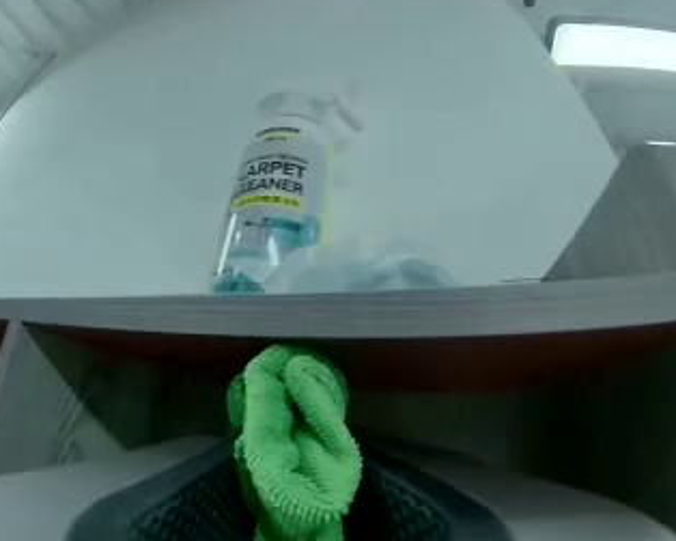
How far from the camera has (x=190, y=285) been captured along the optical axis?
0.863 feet

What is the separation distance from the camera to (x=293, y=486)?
6.8 cm

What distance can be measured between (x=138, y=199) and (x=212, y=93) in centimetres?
19.3

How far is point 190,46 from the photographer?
0.544m

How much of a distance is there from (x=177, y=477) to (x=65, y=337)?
113 millimetres

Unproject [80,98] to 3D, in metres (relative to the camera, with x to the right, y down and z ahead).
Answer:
(-0.659, -0.459, 0.637)

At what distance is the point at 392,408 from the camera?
18.4 centimetres

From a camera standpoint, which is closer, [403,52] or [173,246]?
[173,246]

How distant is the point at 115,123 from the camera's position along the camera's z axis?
18.51 inches

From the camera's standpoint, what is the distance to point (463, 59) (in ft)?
1.047

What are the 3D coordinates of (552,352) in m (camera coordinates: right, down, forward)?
(0.060, 0.022, 0.083)

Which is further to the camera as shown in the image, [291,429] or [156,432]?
[156,432]

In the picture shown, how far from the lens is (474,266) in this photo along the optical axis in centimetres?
21.4

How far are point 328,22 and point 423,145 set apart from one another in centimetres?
32.6

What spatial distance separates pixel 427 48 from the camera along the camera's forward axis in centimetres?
34.3

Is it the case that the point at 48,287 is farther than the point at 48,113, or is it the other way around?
the point at 48,113

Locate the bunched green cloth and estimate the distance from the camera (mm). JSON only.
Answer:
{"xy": [296, 475], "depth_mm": 71}

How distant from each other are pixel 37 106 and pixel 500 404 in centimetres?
147.6
